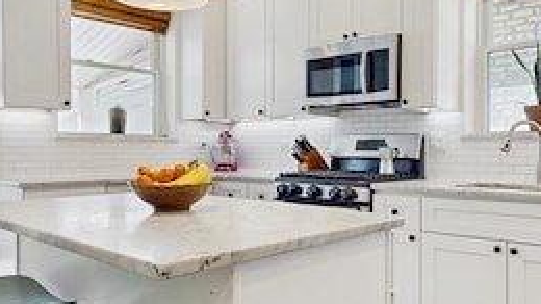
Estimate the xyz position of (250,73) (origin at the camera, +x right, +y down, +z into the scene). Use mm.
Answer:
(-130, -614, 4111)

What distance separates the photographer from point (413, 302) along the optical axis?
2662 millimetres

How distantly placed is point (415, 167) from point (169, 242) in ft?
7.90

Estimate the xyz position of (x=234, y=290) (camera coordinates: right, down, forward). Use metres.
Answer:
(-0.07, 0.29, 1.11)

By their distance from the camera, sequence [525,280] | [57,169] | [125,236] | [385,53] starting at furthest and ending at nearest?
[57,169]
[385,53]
[525,280]
[125,236]

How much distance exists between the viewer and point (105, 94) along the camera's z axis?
419 cm

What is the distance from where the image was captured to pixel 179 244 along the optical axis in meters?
1.12

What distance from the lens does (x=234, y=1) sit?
167 inches

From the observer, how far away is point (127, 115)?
4.28 metres

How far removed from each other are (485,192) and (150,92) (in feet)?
9.79

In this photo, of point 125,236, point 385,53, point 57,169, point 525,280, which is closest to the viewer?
point 125,236

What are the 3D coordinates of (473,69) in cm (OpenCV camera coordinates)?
(129, -52, 312)

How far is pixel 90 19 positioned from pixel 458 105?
8.99ft

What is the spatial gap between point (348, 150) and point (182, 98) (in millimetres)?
1560

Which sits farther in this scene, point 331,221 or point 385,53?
point 385,53

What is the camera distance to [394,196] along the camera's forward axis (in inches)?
108

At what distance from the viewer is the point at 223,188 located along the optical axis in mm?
3953

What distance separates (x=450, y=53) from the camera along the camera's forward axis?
3.04 metres

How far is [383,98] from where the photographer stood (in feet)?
10.2

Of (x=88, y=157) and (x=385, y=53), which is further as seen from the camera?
(x=88, y=157)

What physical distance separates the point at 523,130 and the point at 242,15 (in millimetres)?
2344

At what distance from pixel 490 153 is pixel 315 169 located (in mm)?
1260

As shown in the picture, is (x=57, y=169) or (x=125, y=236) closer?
(x=125, y=236)
